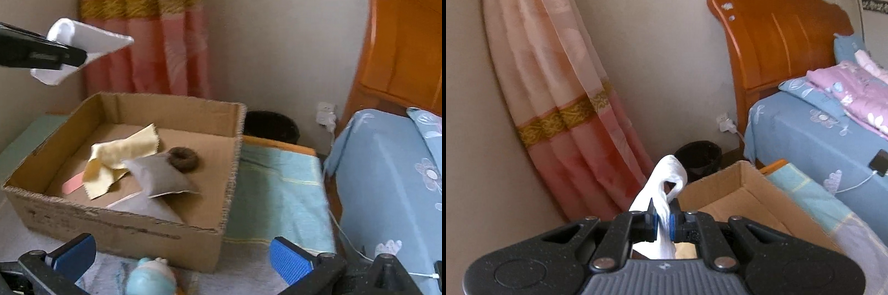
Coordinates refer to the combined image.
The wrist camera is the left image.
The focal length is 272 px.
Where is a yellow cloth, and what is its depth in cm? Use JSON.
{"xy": [120, 150], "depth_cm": 36.6}
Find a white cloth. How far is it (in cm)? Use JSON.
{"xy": [91, 41], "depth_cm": 22.7}
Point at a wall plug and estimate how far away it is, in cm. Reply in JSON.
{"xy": [326, 114], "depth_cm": 106.7}
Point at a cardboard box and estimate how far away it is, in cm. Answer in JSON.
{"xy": [120, 234], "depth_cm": 25.7}
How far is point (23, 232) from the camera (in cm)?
30.9
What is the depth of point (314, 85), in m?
1.018
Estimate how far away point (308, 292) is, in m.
0.065
